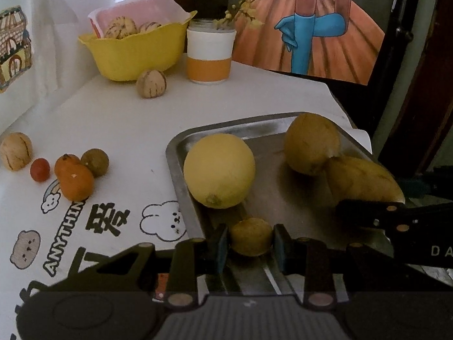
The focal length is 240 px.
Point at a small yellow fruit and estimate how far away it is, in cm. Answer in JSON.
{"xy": [251, 239], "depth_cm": 13.7}
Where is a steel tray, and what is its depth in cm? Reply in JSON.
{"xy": [177, 155], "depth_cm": 21.9}
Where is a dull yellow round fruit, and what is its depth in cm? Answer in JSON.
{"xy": [311, 143], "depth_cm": 20.2}
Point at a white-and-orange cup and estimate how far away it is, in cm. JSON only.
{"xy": [210, 55], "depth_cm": 34.5}
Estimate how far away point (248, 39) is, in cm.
67.4
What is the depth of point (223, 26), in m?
0.328
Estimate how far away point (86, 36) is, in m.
0.301
